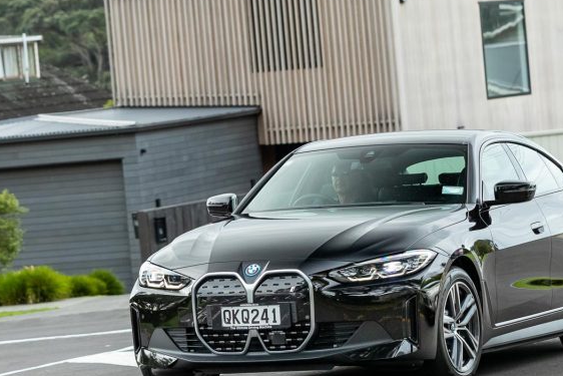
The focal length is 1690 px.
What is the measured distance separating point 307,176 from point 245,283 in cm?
175

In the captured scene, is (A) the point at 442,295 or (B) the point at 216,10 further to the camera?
(B) the point at 216,10

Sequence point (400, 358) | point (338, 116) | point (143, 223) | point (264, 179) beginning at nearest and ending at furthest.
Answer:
point (400, 358) < point (264, 179) < point (143, 223) < point (338, 116)

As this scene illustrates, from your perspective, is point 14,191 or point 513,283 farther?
point 14,191

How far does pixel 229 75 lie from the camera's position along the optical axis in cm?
3471

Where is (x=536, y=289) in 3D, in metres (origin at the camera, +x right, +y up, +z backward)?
(1.70, -0.68, -11.25)

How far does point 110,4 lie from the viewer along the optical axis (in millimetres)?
36404

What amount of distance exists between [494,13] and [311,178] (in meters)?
23.9

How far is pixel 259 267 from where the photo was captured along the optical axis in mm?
9771

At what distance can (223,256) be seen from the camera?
9.95 m

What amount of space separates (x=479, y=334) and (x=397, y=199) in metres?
1.08

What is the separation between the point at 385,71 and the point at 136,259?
20.6 feet

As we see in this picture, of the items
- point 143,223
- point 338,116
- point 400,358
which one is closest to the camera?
point 400,358

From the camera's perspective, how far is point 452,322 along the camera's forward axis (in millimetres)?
10072

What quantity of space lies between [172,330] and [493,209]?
231 centimetres

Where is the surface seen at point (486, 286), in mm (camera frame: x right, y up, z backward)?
(1282, -614, -10535)

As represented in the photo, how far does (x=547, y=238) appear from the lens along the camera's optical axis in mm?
11455

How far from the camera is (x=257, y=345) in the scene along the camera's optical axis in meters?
9.80

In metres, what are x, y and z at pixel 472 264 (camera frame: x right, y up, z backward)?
(1.17, -0.47, -10.36)

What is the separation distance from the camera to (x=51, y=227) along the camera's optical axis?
103ft

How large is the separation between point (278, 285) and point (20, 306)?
16312 millimetres

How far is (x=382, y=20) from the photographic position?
32.5 m

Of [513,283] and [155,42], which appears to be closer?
[513,283]
